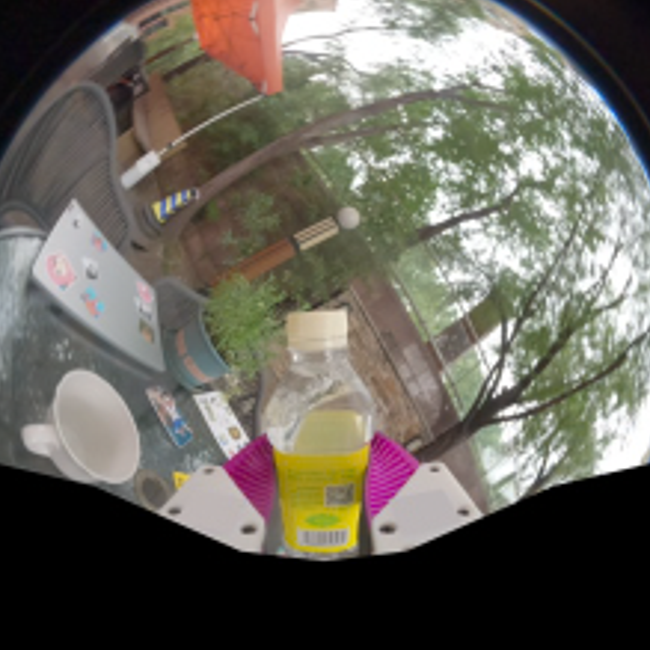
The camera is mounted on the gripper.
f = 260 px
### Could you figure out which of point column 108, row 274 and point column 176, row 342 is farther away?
Point column 176, row 342

